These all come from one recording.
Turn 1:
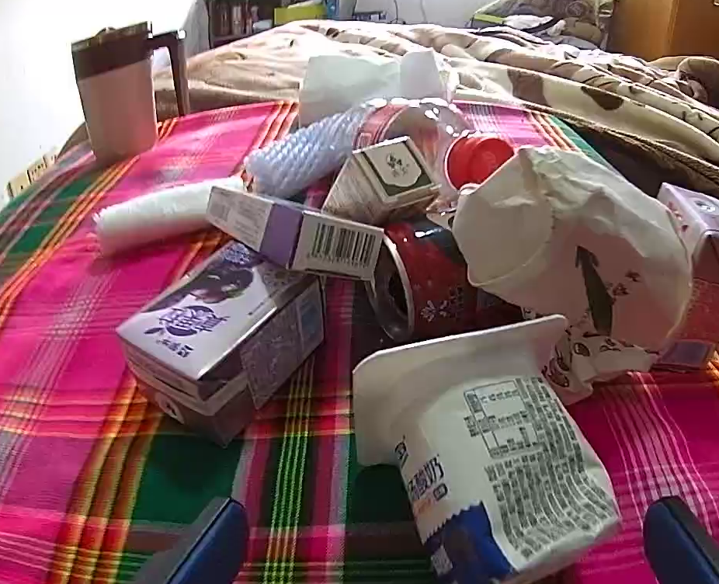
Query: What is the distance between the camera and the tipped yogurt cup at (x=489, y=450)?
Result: About 10.4 centimetres
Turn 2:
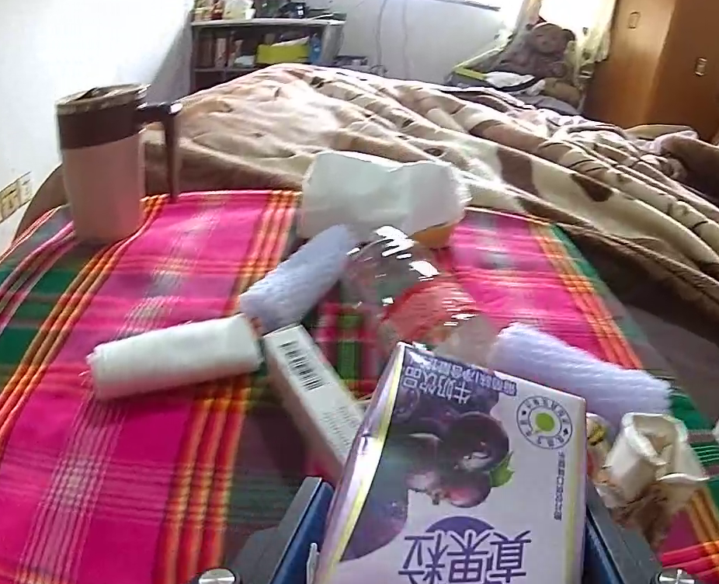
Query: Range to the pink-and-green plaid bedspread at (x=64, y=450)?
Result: About 21.2 centimetres
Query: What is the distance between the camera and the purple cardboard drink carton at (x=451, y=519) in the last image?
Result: About 8.1 centimetres
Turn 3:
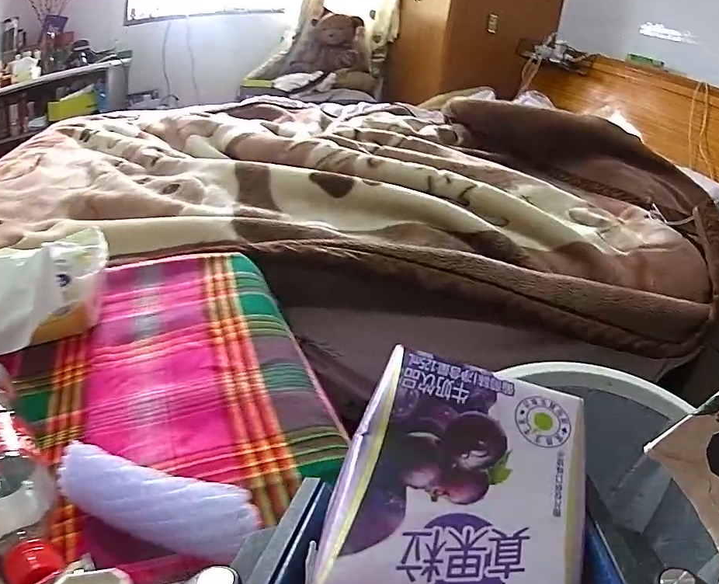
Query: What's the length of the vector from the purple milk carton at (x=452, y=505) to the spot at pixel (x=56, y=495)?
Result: About 23.2 centimetres
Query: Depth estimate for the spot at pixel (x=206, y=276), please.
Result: About 42.5 centimetres
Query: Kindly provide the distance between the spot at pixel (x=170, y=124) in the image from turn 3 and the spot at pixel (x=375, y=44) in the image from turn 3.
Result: About 162.2 centimetres
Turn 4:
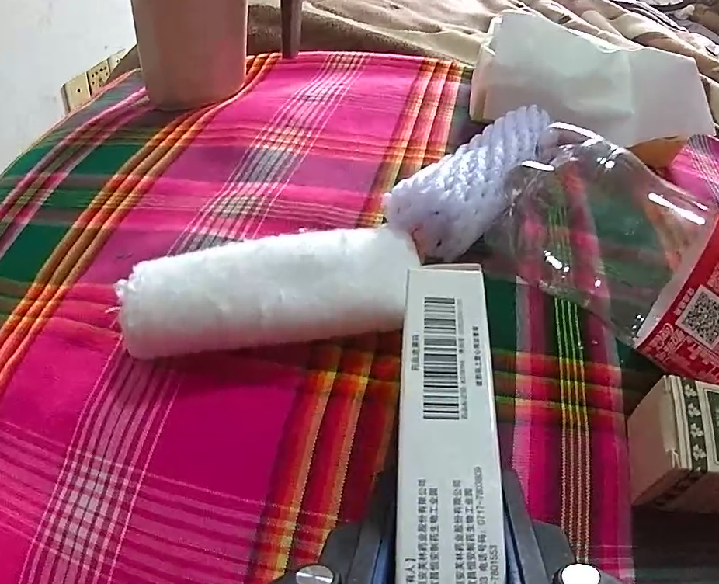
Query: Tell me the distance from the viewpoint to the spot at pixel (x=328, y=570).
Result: About 7.7 centimetres
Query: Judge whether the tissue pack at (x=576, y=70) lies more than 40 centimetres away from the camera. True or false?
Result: False
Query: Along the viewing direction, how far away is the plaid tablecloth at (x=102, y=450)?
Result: About 12.9 centimetres
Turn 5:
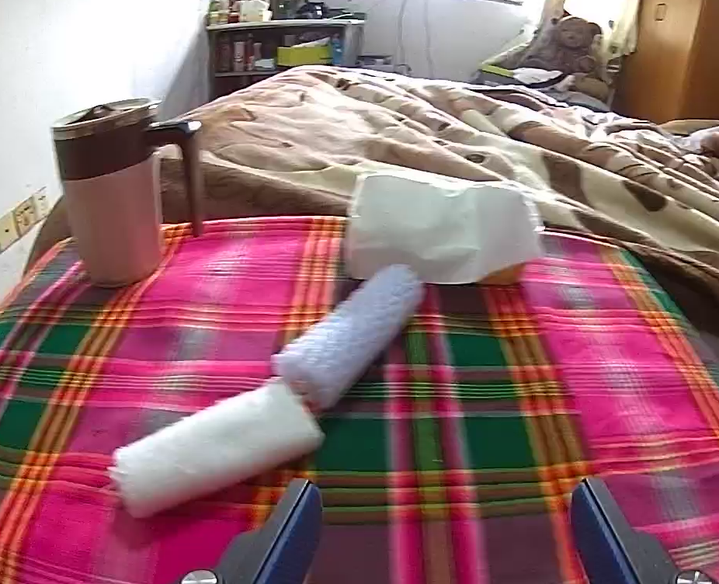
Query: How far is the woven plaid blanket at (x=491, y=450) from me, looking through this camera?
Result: About 22.6 centimetres
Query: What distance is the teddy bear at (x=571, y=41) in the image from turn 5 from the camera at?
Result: About 210.6 centimetres
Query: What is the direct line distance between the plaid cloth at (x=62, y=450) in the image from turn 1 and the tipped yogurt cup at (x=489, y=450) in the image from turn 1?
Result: About 17.0 centimetres
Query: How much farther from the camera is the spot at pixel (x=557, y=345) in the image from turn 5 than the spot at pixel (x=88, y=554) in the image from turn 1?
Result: 16.7 centimetres
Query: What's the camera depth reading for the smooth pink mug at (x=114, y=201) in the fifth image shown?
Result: About 31.8 centimetres
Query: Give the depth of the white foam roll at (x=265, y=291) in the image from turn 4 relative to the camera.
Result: About 14.4 centimetres
